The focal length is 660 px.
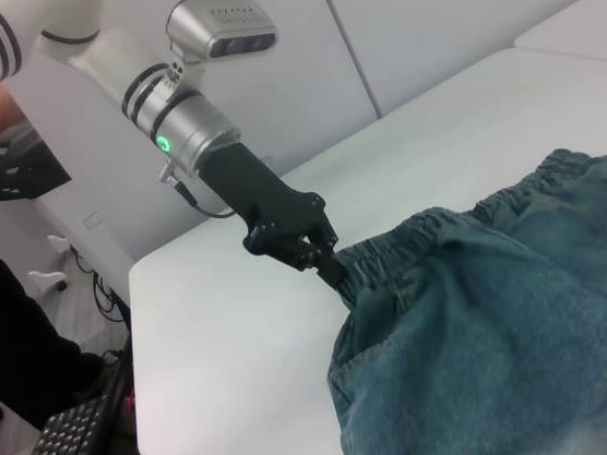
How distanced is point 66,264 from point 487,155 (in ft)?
10.274

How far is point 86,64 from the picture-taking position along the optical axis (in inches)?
20.65

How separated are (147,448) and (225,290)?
0.654 ft

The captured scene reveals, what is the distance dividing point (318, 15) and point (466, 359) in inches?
20.35

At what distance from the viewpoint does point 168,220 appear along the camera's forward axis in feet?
2.911

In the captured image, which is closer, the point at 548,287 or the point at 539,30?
the point at 548,287

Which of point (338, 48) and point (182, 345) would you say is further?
point (338, 48)

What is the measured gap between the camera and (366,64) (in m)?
0.852

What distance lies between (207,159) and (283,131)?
1.195 ft

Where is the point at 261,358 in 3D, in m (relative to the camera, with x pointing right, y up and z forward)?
(-0.035, -0.109, 0.550)

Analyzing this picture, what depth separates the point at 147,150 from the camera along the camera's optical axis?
0.834m

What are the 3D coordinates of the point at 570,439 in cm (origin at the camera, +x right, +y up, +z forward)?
(14.1, -11.2, 34.8)

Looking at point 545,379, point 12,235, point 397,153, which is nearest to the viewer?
point 545,379

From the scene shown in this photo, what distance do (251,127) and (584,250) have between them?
48.1 centimetres

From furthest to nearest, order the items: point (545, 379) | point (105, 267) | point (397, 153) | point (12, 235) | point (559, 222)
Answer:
1. point (12, 235)
2. point (105, 267)
3. point (397, 153)
4. point (559, 222)
5. point (545, 379)

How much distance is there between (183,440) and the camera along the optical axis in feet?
1.674

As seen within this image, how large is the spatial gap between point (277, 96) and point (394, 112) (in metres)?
0.165

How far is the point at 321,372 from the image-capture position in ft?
1.628

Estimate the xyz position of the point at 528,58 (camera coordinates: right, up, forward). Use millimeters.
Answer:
(280, 210, 825)

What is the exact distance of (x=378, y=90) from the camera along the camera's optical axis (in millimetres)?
874

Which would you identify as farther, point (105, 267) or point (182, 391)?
point (105, 267)

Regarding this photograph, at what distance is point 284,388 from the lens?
0.502 meters

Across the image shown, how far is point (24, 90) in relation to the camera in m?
0.769
